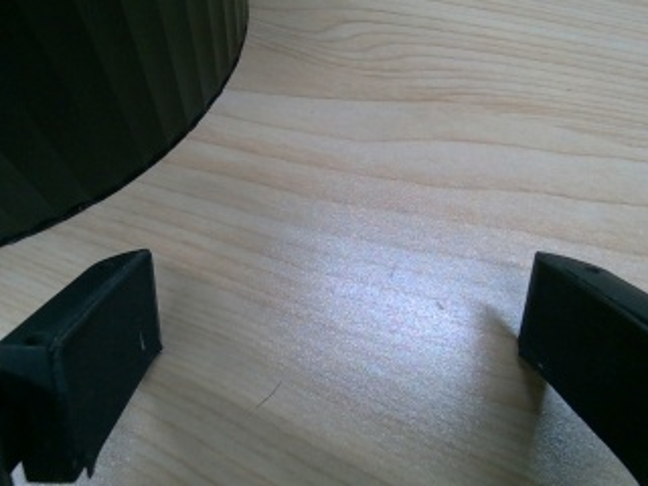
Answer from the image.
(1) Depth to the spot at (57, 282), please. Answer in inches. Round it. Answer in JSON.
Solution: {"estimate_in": 4}
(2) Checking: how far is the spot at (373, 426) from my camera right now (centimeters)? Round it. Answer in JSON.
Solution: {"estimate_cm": 9}
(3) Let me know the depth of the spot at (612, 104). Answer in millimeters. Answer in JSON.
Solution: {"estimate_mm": 140}
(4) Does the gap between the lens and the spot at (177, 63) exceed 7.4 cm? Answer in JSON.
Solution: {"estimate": true}
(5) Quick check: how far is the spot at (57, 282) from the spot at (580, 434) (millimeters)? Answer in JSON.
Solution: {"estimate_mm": 122}
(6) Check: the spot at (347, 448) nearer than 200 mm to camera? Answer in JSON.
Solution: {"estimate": true}
